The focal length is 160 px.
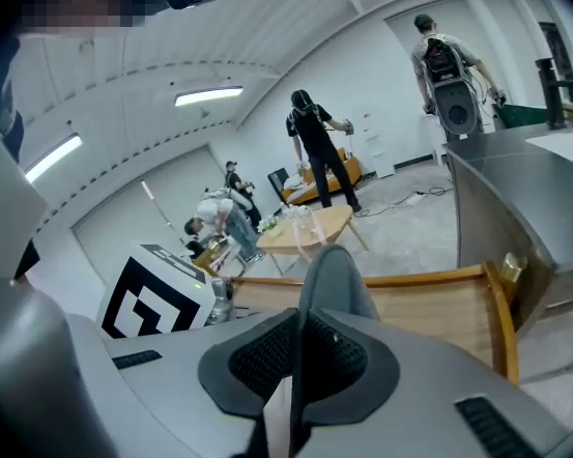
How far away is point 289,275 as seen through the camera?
1.588 metres

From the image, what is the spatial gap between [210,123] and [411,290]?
14.554 ft

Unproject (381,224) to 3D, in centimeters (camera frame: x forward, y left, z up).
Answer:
(136.7, -92.8, 5.0)

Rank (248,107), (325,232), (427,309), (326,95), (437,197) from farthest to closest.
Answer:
(248,107), (326,95), (437,197), (325,232), (427,309)

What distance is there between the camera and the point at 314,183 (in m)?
3.017

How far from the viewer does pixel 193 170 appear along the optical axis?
3.240 m

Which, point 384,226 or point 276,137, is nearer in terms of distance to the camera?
point 384,226

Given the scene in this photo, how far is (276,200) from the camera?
4.410 meters

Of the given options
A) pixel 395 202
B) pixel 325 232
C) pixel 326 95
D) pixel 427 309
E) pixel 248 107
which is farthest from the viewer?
pixel 248 107

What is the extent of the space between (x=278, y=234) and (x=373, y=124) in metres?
2.282

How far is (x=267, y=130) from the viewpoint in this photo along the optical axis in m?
3.370

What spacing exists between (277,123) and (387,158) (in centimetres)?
242.5

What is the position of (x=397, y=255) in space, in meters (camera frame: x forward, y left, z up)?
(0.971, -0.805, -0.192)

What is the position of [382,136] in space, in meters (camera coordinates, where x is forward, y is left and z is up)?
(2.132, -1.583, 1.589)

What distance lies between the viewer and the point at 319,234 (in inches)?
34.91

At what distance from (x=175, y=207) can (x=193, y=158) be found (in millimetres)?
1222

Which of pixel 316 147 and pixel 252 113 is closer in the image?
pixel 316 147

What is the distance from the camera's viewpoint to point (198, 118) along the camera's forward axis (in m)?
2.681

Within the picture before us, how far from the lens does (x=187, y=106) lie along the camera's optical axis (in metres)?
2.106

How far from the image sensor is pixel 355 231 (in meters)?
1.130

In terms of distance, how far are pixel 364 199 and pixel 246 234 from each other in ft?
5.845

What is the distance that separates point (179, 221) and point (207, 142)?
6.268ft
